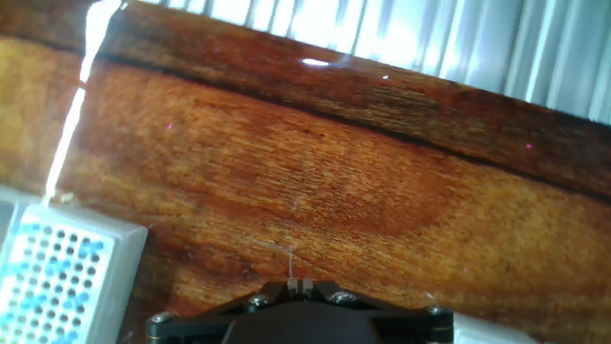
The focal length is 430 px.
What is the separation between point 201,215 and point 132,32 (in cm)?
18.1

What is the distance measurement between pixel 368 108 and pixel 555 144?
17.1 cm

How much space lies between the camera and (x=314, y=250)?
394 millimetres

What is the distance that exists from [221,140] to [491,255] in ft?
0.874

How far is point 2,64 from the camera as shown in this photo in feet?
1.318

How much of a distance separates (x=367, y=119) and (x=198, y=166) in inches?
6.35

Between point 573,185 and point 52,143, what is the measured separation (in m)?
0.476

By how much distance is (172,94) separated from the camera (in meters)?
0.398

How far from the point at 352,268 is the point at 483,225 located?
4.89 inches

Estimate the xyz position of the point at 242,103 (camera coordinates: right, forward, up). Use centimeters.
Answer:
(-6.0, 39.7, 5.9)

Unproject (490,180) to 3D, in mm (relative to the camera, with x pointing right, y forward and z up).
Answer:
(165, 392, -11)

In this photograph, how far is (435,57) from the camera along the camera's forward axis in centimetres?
39.7

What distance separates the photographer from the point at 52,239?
0.341 meters

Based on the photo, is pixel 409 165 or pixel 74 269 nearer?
pixel 74 269

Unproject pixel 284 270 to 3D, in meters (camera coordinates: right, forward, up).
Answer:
(-0.021, 0.394, -0.094)

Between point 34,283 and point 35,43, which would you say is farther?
point 35,43

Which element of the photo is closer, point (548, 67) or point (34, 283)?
point (34, 283)

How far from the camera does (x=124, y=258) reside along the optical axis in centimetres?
36.2

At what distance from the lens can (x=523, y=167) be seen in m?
0.391

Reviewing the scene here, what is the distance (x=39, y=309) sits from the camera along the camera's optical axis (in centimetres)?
33.9

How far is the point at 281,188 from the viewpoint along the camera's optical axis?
395 millimetres
